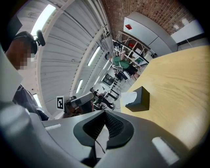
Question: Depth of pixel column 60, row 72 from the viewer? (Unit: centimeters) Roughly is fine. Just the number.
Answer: 164

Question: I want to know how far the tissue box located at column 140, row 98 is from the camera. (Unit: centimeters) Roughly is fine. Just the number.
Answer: 20

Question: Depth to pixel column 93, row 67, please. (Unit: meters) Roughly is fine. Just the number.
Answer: 3.91

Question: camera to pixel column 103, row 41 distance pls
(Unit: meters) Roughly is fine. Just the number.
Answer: 2.33

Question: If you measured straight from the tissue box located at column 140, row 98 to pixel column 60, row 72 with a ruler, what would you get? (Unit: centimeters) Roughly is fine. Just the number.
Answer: 257

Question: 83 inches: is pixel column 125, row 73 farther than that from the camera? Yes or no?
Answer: no

